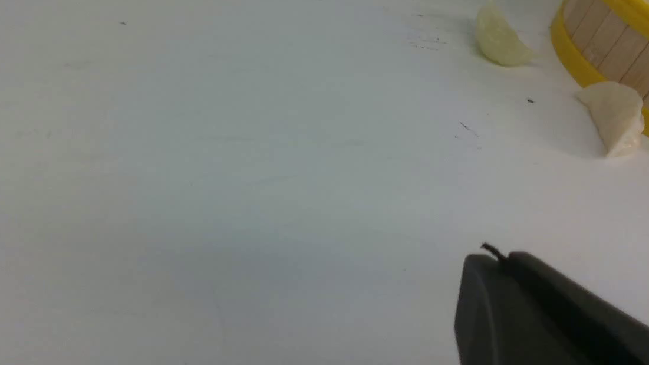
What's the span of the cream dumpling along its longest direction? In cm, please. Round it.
5

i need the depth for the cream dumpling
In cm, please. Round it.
33

